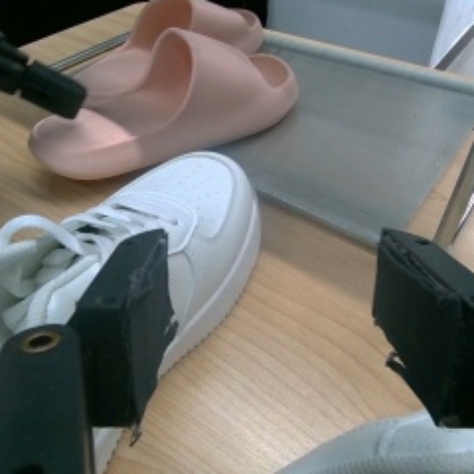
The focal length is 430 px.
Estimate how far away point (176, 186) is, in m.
0.259
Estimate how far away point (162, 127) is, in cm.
35.4
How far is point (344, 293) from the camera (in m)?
0.271
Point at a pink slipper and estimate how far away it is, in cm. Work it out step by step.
Location: (214, 93)
Edge pixels: (32, 134), (280, 61)
Apparent size = √((280 − 32)² + (134 − 61)²) = 259 px
Real size ≈ 22.8 cm
Depth = focal length × real size ÷ apparent size = 430 × 22.8 ÷ 259 = 37.9 cm
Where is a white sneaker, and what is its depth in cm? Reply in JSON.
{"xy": [10, 289], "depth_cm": 18.8}
